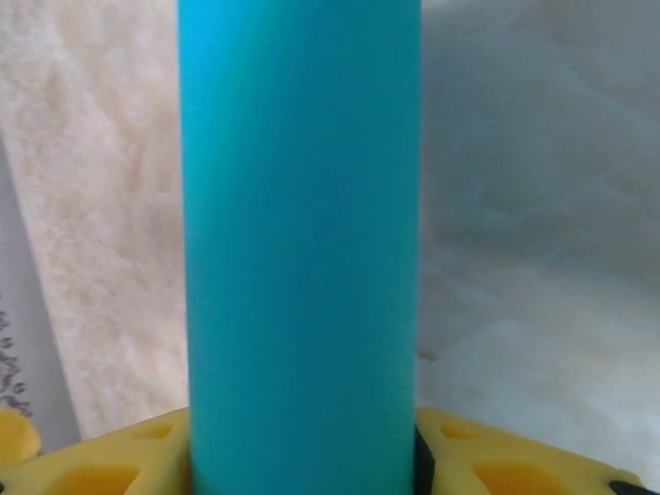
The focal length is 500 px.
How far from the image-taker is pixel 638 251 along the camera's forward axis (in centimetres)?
10.9

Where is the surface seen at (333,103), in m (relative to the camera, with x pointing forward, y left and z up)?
(0.062, 0.000, 0.018)

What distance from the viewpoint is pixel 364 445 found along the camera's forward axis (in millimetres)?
69

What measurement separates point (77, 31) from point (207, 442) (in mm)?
319

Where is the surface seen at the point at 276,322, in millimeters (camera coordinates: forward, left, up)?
(65, 7, -10)

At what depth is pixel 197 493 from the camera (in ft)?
0.248

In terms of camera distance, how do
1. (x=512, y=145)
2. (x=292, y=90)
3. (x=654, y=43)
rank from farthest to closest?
(x=512, y=145) > (x=654, y=43) > (x=292, y=90)

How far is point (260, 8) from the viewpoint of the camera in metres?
0.060

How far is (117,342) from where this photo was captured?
39.1 centimetres

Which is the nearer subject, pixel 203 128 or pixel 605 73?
pixel 203 128

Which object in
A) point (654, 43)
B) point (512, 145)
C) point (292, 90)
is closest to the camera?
point (292, 90)

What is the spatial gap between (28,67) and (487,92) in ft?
1.363

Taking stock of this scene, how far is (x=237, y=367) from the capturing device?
0.219 feet

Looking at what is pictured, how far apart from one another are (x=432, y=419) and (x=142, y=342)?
30.5cm

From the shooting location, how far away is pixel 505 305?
0.135m

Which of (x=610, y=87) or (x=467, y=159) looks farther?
(x=467, y=159)

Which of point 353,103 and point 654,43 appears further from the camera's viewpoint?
point 654,43

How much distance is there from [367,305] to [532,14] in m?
0.086

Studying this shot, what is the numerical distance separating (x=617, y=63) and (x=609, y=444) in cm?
8.9

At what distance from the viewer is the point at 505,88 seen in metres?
0.122

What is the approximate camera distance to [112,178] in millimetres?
317

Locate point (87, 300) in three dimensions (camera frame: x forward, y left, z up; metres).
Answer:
(0.426, 0.216, -0.047)
